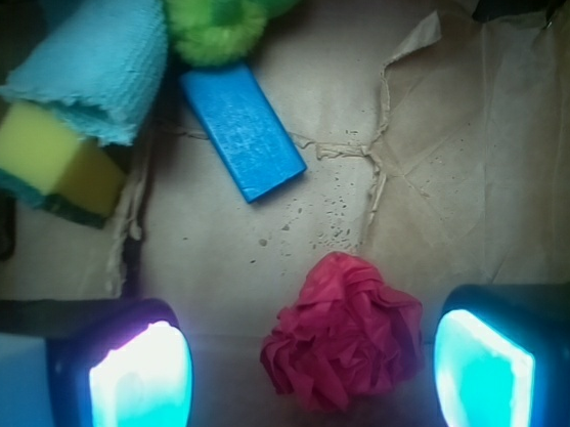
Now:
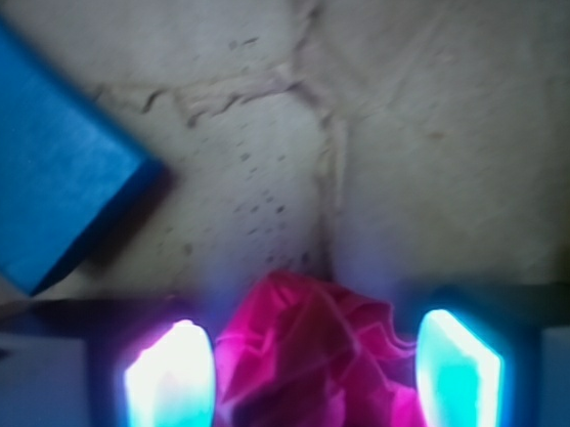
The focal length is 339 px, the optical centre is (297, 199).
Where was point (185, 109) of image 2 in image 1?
[319, 152]
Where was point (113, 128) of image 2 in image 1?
[297, 152]
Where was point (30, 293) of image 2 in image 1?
[248, 202]
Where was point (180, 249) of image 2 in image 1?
[296, 209]
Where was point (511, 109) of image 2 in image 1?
[466, 193]
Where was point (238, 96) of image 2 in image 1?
[342, 153]
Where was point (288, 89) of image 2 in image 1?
[364, 156]
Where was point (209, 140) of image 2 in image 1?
[324, 168]
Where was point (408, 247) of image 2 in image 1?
[398, 241]
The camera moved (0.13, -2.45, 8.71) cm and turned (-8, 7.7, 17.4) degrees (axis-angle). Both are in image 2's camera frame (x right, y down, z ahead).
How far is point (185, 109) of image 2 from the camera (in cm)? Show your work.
Same point in image 1: (319, 152)
Lens distortion: small
Without the rotation = (319, 152) rotated by (8, -7.7, -17.4) degrees = (251, 105)
Parallax in x = 251 - 185 = 66 px
Pixels from centre = 251 - 297 = -46 px
Depth = (focal length * move right - pixels from centre * move ahead) / parallax = (339 * 0.13 - (-46) * 8.71) / 66 = (44.07 - (-400.66)) / 66 = 444.73 / 66 = 6.7 cm
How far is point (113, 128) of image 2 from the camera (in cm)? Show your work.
Same point in image 1: (297, 152)
Lens distortion: too large to triangulate
Estimated depth ~ 5.3 cm
